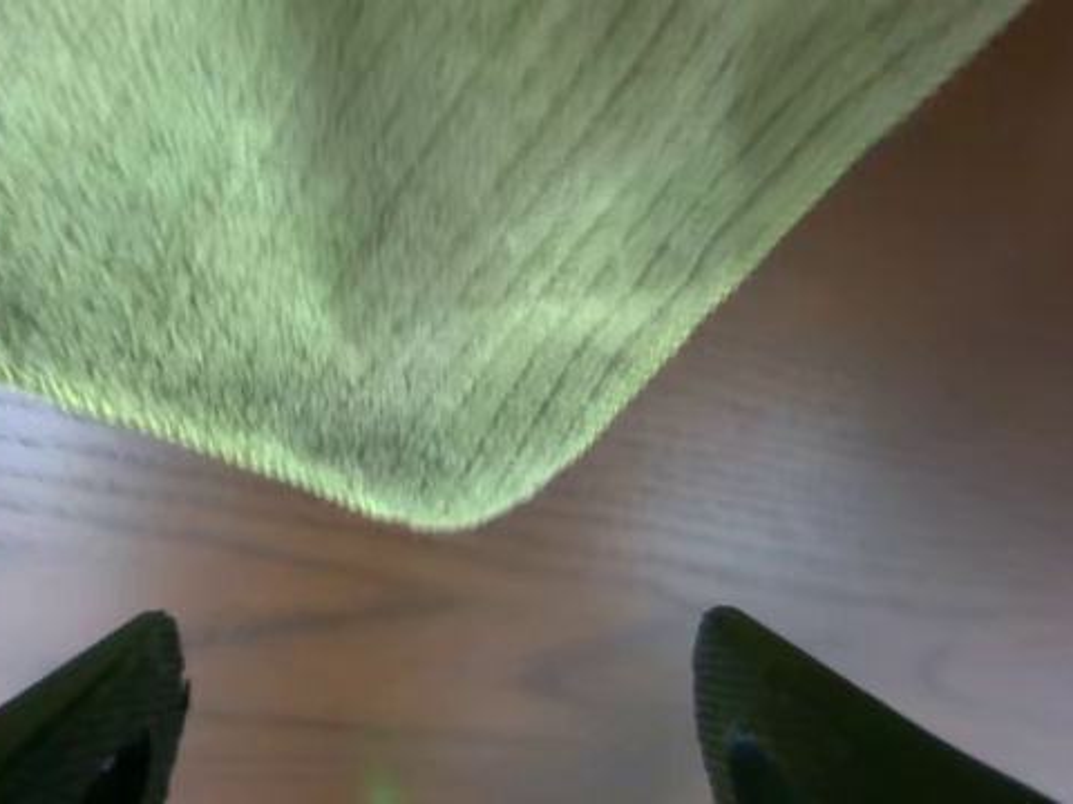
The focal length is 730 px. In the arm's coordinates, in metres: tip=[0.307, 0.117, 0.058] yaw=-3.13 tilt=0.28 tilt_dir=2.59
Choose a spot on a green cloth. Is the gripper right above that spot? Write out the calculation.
Green cloth: pixel (338, 235)
Spot straight below the gripper: (351, 386)
Error right in the picture ≈ -0.001 m
Error up in the picture ≈ 0.033 m
Picture right, in the arm's axes = (cos(yaw), sin(yaw)) = (cos(-3.13), sin(-3.13)) = (-1.000, -0.012)
Picture up, in the arm's axes = (-sin(yaw), cos(yaw)) = (0.012, -1.000)
Move = error right * picture right + error up * picture up = -0.001 * (-1.000, -0.012) + 0.033 * (0.012, -1.000) = (0.001, -0.033) m
Goal = tip + move = (0.307, 0.117) + (0.001, -0.033) = (0.308, 0.084) m
Length of the move = sqrt(0.001^2 + (-0.033)^2) = 0.033 m
Lined up (within 0.02 m)? 0.033 >= 0.02, so no
